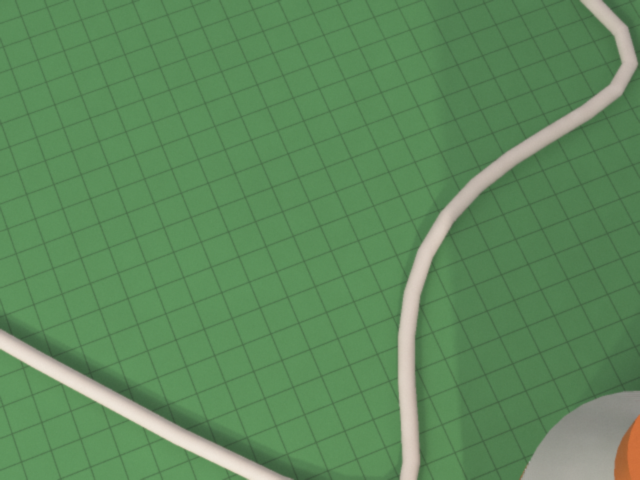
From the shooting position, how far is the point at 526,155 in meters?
0.45

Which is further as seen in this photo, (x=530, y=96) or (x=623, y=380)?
(x=530, y=96)

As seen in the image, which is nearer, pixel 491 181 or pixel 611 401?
pixel 611 401

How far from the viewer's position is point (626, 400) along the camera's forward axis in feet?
0.98

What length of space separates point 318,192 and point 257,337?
54 millimetres

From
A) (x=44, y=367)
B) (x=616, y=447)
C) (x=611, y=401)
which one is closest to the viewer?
(x=616, y=447)

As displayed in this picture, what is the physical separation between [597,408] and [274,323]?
0.15 m

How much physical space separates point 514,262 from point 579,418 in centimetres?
14.6

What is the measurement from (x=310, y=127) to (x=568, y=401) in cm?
12.4

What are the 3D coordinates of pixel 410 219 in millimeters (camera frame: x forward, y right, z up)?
(450, 30, 7)

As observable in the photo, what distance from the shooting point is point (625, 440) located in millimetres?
260

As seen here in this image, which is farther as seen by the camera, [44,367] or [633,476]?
[44,367]

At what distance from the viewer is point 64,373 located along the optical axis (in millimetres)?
424

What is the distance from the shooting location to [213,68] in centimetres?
47.2

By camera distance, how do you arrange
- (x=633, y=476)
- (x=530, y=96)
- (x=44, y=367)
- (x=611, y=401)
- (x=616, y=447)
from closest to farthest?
(x=633, y=476), (x=616, y=447), (x=611, y=401), (x=44, y=367), (x=530, y=96)

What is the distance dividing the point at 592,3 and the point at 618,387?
13.6cm

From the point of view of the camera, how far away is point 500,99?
1.531ft

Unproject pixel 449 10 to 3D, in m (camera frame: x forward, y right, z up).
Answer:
(0.481, 0.045, 0.080)

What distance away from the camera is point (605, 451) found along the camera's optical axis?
0.28m

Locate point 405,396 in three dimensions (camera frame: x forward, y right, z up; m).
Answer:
(0.421, 0.026, -0.048)

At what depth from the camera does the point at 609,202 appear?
0.45 m

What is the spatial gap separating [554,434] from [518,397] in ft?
0.41

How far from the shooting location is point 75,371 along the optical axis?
0.43 meters
